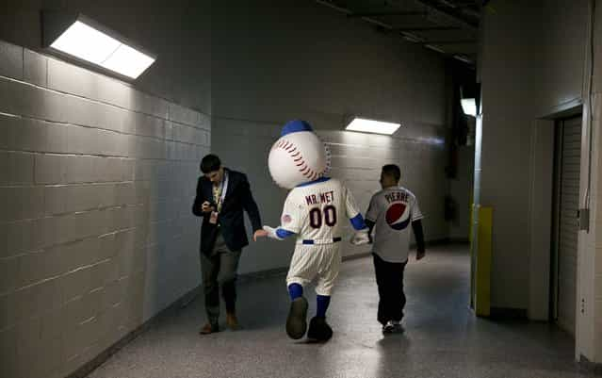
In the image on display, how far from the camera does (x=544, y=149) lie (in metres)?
6.55

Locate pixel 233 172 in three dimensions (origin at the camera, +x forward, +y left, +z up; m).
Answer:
(5.96, 0.57, 0.13)

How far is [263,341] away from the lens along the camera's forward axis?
18.6ft

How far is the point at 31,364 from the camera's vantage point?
12.3 feet

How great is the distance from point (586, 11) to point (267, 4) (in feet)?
15.6

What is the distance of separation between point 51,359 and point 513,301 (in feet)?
14.5

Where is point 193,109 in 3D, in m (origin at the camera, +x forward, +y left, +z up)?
(7.48, 1.13, 0.84)

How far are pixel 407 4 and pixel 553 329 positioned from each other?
197 inches

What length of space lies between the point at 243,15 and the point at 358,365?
16.6ft

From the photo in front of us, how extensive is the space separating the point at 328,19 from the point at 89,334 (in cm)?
686

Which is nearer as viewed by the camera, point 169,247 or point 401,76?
point 169,247

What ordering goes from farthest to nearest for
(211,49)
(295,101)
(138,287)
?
(295,101) → (211,49) → (138,287)

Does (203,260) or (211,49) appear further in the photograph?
(211,49)

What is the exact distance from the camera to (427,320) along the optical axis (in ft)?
21.7

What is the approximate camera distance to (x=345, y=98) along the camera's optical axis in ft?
35.2

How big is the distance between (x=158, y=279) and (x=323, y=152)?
1964mm

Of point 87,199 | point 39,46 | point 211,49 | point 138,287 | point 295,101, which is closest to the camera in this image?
point 39,46

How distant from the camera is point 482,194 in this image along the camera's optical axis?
22.4 feet

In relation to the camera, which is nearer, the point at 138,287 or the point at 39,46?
the point at 39,46

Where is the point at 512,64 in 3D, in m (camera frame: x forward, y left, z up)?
(6.71, -2.00, 1.18)

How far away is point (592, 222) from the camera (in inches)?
189

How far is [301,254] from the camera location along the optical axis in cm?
551

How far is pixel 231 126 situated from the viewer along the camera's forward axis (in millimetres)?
8617
